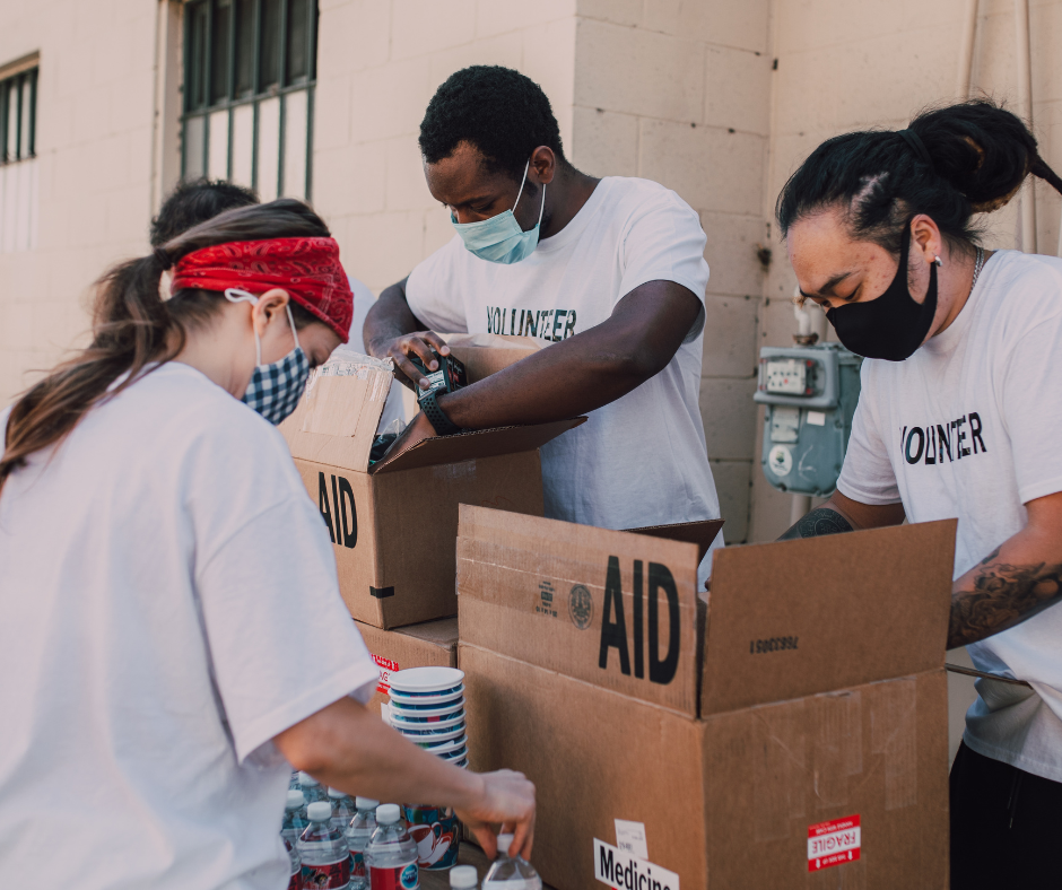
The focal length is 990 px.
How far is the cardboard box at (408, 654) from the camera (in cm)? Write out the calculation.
Opposite edges: (354, 623), (457, 623)
Actual size ≈ 17.9 cm
Size in pixels = 457 - 354 = 103 px
Depth = focal length · actual size / size in pixels = 990 · 17.9 / 103 = 172.0 cm
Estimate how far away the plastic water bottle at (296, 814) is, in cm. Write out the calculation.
Opposite edges: (301, 790), (292, 846)
Actual size ≈ 8.2 cm
Size in pixels = √((301 - 292)² + (846 - 790)²) = 57 px
Depth = focal length · actual size / size in pixels = 990 · 8.2 / 57 = 142.4 cm
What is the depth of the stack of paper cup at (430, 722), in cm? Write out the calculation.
Opposite edges: (443, 666), (443, 759)
Actual size ≈ 13.4 cm
Size in pixels = 759 - 666 = 93 px
Depth = focal length · actual size / size in pixels = 990 · 13.4 / 93 = 142.6 cm
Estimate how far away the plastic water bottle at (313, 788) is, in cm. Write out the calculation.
Opposite edges: (302, 771), (308, 804)
Actual size ≈ 5.1 cm
Size in pixels = √((308 - 302)² + (804 - 771)²) = 34 px
Depth = focal length · actual size / size in pixels = 990 · 5.1 / 34 = 148.5 cm
